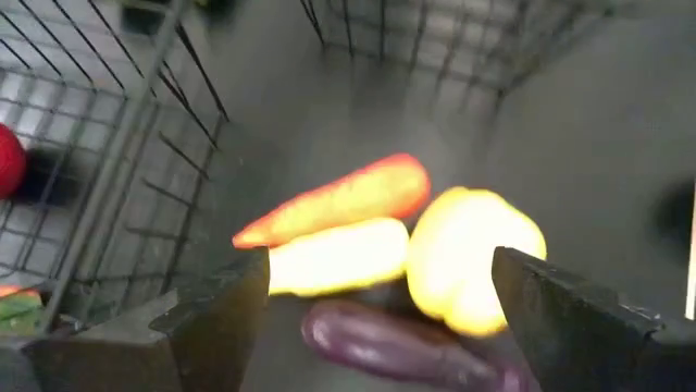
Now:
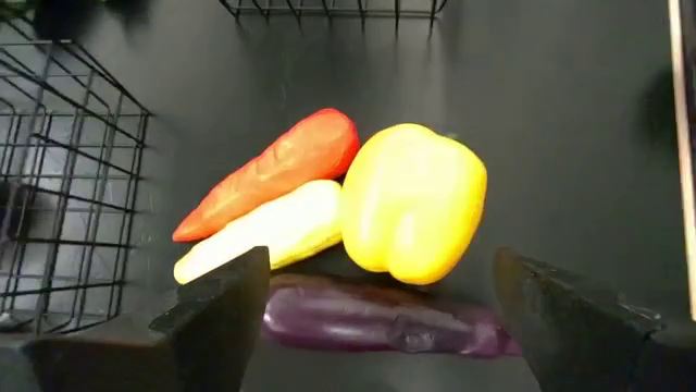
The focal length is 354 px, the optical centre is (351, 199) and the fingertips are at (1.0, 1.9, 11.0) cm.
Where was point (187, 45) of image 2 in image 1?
[270, 60]
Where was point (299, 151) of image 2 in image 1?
[374, 189]
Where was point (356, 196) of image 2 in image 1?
[426, 244]
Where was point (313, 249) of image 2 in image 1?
[375, 283]
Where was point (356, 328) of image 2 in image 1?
[401, 359]
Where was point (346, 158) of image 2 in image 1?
[417, 204]
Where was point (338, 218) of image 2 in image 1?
[406, 260]
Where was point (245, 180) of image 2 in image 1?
[317, 202]
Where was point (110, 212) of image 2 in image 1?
[171, 203]
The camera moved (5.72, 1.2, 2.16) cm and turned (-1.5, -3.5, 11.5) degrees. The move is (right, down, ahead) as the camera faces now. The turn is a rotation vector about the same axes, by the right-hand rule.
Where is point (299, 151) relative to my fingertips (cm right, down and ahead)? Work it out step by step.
In image 1: (374, 189)
Lens distortion: small
With the camera's turn undone = (374, 189) rotated by (1.5, 3.5, -11.5) degrees = (392, 173)
Shift in x = 392 - 299 = 93 px
Pixels from centre = 392 - 351 = 41 px
Depth = (focal length × move right - pixels from centre × move ahead) / shift = (354 × 5.72 - 41 × 2.16) / 93 = (2024.88 - 88.56) / 93 = 1936.32 / 93 = 20.8 cm
Right of the camera = (x - centre x) × depth / focal length = (299 - 351) × 20.8 / 354 = -3.1 cm
Down from the camera = (y - centre y) × depth / focal length = (151 - 199) × 20.8 / 354 = -2.8 cm
Offset = (right, down, depth) - fingertips = (-3.1, -2.8, 20.8) - (1.0, 1.9, 11.0) = (-4.1, -4.7, 9.8) cm
Between the fingers? no
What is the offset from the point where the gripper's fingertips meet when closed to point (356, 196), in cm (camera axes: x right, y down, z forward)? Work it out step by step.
In image 1: (426, 244)
Lens distortion: small
With the camera's turn undone = (426, 244) rotated by (1.5, 3.5, -11.5) degrees = (455, 217)
Shift in x = 455 - 356 = 99 px
Pixels from centre = 455 - 351 = 104 px
Depth = (focal length × move right - pixels from centre × move ahead) / shift = (354 × 5.72 - 104 × 2.16) / 99 = (2024.88 - 224.64) / 99 = 1800.24 / 99 = 18.2 cm
Right of the camera = (x - centre x) × depth / focal length = (356 - 351) × 18.2 / 354 = 0.3 cm
Down from the camera = (y - centre y) × depth / focal length = (196 - 199) × 18.2 / 354 = -0.2 cm
Offset = (right, down, depth) - fingertips = (0.3, -0.2, 18.2) - (1.0, 1.9, 11.0) = (-0.7, -2.1, 7.2) cm
Between the fingers? no
